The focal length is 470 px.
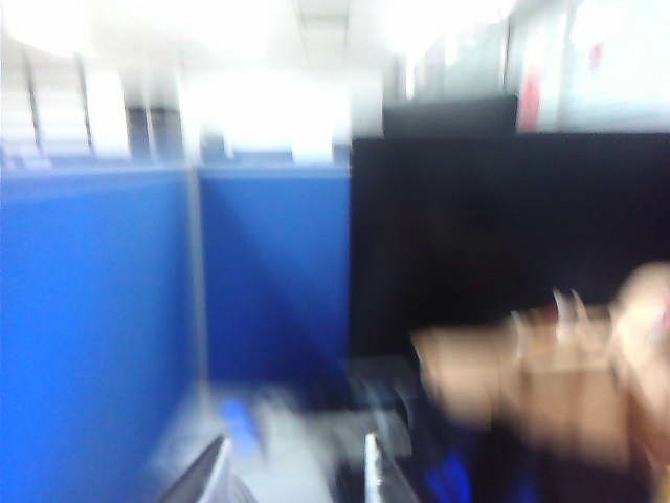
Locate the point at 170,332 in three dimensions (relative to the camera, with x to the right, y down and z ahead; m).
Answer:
(-0.241, 0.111, 0.660)

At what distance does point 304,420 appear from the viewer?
726 millimetres

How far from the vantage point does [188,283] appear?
73.8cm

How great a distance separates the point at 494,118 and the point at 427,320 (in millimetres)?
492

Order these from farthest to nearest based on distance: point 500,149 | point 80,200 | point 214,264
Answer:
1. point 214,264
2. point 500,149
3. point 80,200

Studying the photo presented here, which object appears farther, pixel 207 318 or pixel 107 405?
pixel 207 318

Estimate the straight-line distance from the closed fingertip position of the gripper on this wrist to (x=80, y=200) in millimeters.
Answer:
403

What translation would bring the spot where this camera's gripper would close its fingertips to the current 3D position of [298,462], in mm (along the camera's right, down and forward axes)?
(-54, 256, 575)

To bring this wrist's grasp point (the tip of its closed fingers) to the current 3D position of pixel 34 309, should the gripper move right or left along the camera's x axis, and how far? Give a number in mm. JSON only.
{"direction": "left", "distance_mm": 219}

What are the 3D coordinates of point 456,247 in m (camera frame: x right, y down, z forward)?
(0.144, -0.006, 0.605)

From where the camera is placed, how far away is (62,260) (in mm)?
390

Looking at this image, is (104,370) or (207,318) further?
(207,318)

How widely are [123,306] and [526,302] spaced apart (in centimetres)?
50.2

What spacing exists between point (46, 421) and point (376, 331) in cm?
37.1

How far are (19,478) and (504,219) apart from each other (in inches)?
21.68

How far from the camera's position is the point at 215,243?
75.0cm

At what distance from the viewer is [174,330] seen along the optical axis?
675 mm

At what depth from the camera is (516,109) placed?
0.91 meters

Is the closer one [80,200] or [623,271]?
[80,200]

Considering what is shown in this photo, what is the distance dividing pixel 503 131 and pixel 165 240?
452mm

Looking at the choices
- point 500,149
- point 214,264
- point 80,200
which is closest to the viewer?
point 80,200

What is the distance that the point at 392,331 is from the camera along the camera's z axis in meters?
0.62

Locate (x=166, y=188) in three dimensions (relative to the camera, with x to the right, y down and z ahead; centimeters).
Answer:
(-23.5, -8.6, 63.4)

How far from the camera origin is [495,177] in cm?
58.9

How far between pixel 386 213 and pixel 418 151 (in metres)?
0.08

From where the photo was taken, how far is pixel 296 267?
771mm

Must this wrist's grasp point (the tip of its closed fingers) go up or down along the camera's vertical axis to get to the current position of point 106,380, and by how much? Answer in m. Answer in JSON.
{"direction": "down", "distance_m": 0.090}
